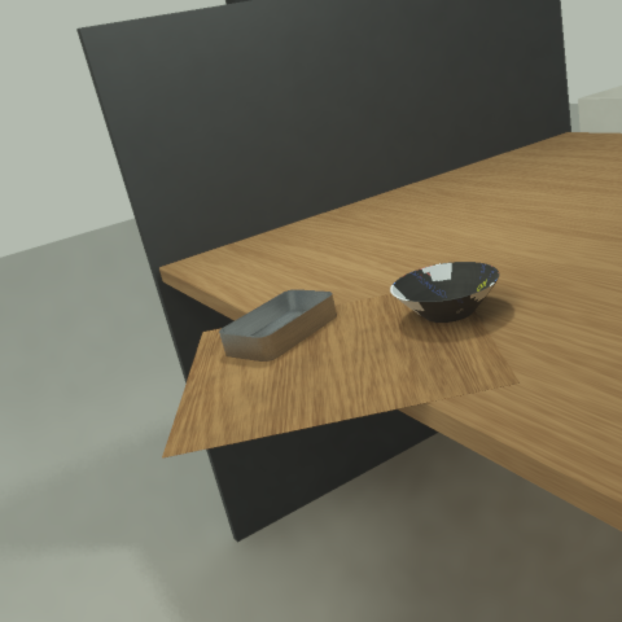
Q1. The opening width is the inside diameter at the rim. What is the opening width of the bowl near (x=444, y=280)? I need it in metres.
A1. 0.128 m.

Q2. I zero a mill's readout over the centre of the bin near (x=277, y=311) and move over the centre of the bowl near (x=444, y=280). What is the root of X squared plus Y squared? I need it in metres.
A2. 0.212 m.

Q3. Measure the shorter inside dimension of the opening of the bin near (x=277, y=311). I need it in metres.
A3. 0.074 m.

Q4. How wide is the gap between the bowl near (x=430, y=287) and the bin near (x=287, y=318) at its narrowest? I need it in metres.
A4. 0.086 m.

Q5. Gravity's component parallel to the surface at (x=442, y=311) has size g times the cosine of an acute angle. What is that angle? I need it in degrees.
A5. 41°.

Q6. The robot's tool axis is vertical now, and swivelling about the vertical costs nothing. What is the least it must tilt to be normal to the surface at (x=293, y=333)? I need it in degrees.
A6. 90°.

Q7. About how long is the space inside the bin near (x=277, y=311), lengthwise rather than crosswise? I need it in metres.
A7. 0.134 m.

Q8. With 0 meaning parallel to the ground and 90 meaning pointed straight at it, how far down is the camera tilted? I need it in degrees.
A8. 20°.

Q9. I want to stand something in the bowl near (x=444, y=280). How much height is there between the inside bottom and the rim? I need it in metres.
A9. 0.038 m.

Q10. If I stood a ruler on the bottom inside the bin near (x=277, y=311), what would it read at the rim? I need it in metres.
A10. 0.027 m.

